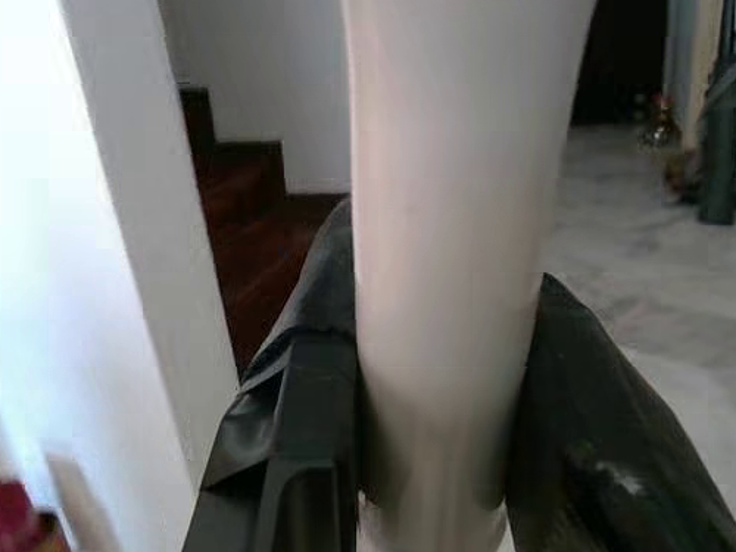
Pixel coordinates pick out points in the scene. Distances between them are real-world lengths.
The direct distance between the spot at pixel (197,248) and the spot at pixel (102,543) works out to 21.5 inches.
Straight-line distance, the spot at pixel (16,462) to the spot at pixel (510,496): 44.2 inches.
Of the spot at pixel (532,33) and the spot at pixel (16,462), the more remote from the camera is the spot at pixel (16,462).
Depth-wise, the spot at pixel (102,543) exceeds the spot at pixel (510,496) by 36.3 inches.
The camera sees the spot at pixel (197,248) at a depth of 31.9 inches.
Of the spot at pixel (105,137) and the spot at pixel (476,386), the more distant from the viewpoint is the spot at pixel (105,137).
